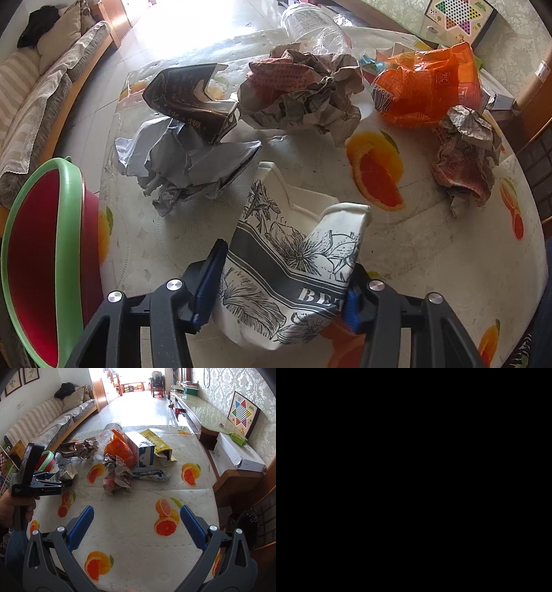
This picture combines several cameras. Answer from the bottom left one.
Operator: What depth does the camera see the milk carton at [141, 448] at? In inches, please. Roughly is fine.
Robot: 8
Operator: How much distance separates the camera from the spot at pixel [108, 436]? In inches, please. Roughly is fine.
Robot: 12
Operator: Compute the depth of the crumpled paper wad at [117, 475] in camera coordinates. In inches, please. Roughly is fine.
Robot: 8
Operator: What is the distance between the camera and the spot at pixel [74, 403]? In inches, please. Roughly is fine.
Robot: 54
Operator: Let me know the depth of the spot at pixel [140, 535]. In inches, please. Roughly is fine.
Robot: 7
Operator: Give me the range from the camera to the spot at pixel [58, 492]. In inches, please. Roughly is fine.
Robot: 7
